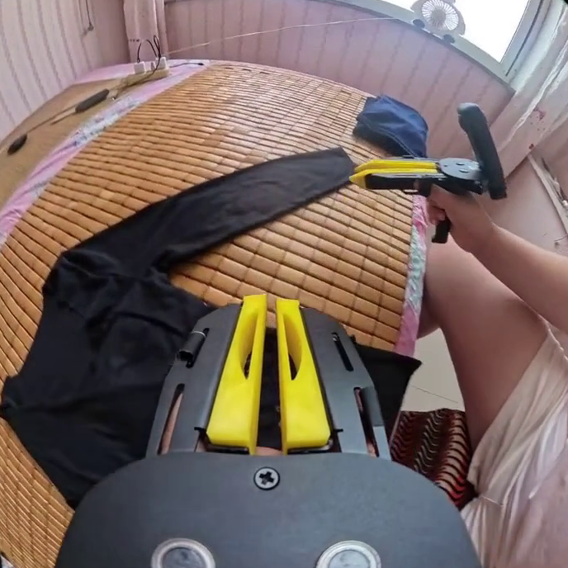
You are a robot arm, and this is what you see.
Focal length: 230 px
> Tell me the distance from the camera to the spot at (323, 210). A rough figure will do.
39 centimetres
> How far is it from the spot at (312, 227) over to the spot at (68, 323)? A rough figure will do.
41 centimetres
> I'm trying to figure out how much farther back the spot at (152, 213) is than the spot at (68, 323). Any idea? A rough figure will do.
9 centimetres
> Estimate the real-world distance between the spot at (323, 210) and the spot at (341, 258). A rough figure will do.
10 centimetres
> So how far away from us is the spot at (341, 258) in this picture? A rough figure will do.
36 centimetres
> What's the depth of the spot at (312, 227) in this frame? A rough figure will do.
37 centimetres
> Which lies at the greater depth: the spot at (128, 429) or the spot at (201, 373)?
The spot at (128, 429)
